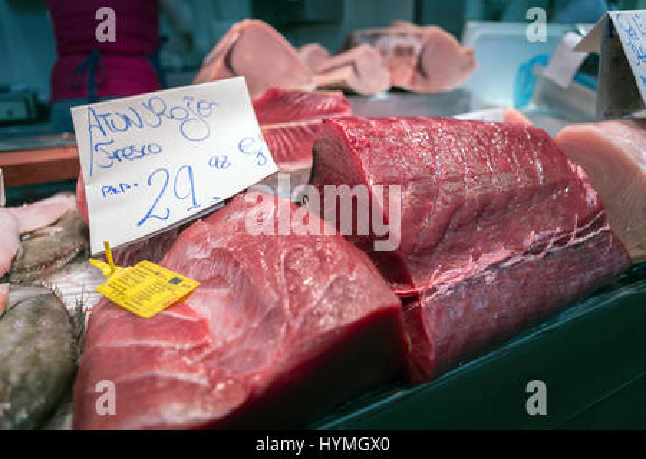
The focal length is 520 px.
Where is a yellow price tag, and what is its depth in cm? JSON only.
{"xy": [142, 286], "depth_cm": 44.2}
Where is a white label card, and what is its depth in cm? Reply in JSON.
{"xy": [167, 157], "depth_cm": 52.1}
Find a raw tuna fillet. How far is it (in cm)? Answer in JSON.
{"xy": [246, 329], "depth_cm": 38.8}
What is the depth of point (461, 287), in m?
0.46
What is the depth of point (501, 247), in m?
0.50
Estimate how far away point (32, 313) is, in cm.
44.4
